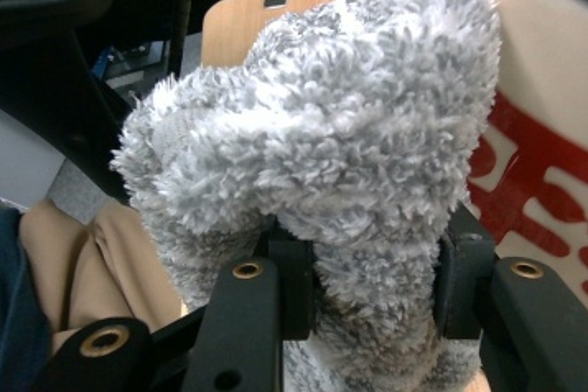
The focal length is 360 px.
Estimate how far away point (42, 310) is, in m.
0.219
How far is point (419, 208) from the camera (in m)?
0.070
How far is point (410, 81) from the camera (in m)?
0.062
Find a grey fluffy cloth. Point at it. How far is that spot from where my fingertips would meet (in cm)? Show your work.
Where the fingertips would meet: at (365, 214), depth ≈ 11.2 cm
Grey fluffy cloth: at (322, 135), depth ≈ 6.3 cm
Ahead = object depth − fingertip depth = 6.3 − 11.2 = -4.9 cm
Right of the fingertips ≈ -1.1 cm
Down from the fingertips ≈ -1.7 cm
Distance = √(ahead² + right² + down²) = √((-4.9)² + (-1.1)² + (-1.7)²) = 5.3 cm
